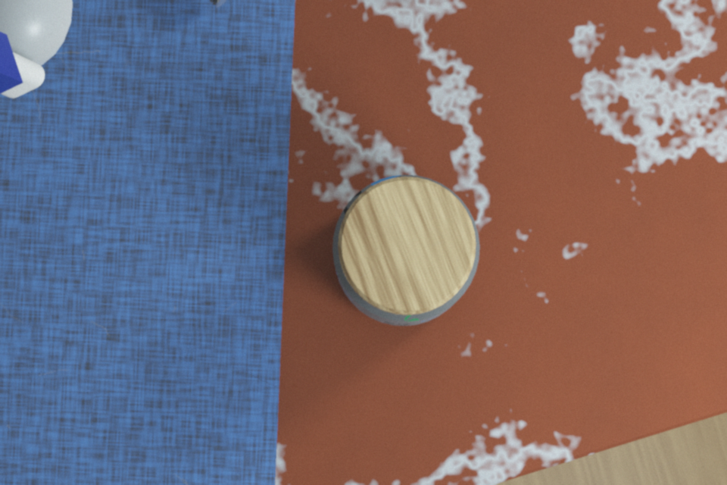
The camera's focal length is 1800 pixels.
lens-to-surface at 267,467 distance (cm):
104
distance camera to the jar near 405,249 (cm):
95
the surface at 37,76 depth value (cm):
71
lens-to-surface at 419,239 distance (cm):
95
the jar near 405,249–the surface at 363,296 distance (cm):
3
